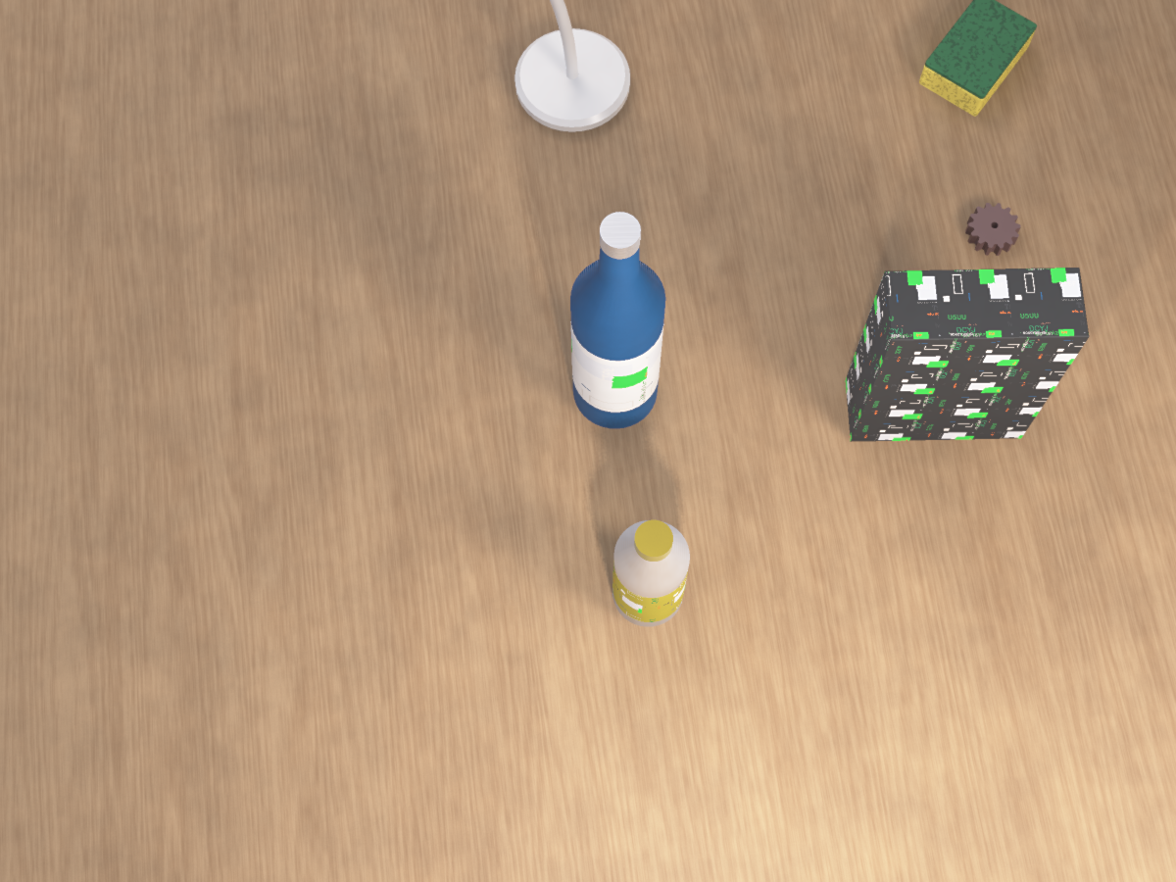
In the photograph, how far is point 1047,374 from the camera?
1.341 metres

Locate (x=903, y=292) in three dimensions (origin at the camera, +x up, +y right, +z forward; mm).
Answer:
(115, 244, 1286)

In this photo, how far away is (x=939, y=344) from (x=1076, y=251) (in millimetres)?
335

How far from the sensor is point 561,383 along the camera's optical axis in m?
1.496

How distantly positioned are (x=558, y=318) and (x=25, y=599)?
52.7cm

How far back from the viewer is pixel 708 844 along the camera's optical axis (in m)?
1.350

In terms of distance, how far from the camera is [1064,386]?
1.493 metres

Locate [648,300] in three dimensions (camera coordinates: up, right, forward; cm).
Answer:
(10.9, 4.7, 129.1)

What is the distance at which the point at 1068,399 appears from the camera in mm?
1489

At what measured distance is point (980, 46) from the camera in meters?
1.580

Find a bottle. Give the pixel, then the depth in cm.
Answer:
(616, 329), 129.7 cm

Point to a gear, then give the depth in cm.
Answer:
(993, 228), 153.4 cm

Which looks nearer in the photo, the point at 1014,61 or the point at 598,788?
the point at 598,788

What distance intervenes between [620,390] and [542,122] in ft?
1.077

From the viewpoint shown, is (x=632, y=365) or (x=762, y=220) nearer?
(x=632, y=365)

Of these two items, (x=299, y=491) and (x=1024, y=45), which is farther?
(x=1024, y=45)

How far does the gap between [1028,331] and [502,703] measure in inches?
20.61

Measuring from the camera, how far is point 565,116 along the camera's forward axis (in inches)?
62.01

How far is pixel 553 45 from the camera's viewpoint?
1603mm
